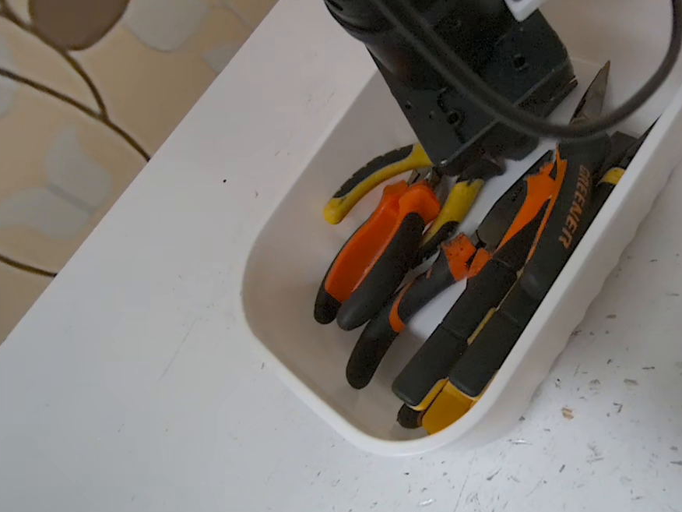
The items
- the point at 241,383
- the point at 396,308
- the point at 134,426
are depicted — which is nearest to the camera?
the point at 396,308

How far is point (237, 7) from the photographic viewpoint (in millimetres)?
578

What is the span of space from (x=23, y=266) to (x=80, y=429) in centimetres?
21.3

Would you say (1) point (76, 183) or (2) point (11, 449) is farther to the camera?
(1) point (76, 183)

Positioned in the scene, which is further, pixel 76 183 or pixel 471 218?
pixel 76 183

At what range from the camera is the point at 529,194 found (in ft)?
0.82

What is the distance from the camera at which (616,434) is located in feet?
0.67

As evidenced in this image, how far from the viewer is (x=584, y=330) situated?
0.760 feet

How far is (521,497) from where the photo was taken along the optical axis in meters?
0.22

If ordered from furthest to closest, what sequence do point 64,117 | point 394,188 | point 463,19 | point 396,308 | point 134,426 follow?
point 64,117
point 134,426
point 394,188
point 396,308
point 463,19

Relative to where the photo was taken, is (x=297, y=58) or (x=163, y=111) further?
(x=163, y=111)

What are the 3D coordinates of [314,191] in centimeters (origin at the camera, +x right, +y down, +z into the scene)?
(-1.0, -3.2, 31.4)

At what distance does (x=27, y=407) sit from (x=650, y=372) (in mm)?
441

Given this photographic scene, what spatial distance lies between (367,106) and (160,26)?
30.8 centimetres

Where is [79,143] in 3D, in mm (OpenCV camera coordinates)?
(-215, -87, 555)

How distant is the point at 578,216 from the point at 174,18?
459mm

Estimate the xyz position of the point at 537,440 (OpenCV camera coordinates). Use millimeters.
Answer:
(91, 80, 222)

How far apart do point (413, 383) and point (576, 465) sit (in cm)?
8.4

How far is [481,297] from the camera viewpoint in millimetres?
213

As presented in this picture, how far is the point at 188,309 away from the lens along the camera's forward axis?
1.317 feet

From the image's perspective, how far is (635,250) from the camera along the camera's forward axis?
23.3 cm

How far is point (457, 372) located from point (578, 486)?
0.08 metres

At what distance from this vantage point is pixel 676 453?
0.608ft
